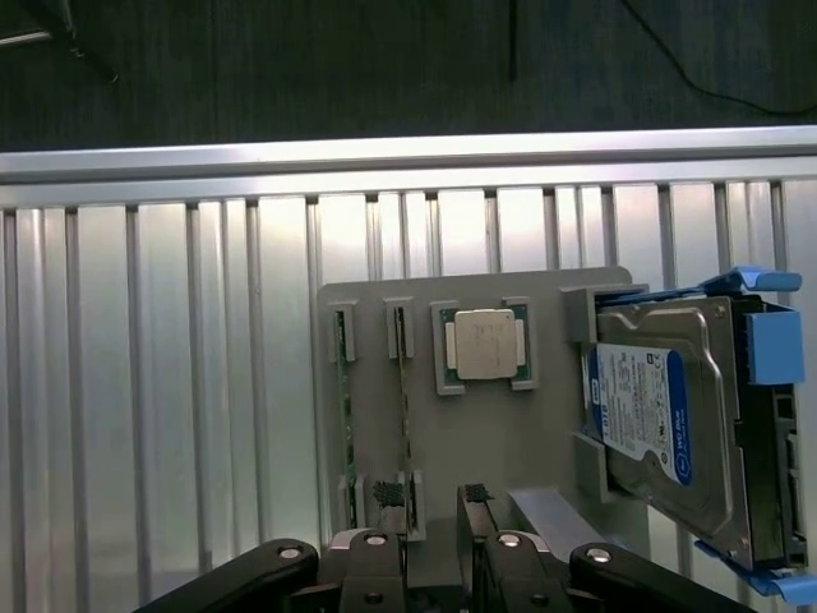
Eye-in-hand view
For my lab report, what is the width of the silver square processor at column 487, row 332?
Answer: 3.8 centimetres.
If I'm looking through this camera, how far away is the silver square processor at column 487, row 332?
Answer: 31.4 centimetres.
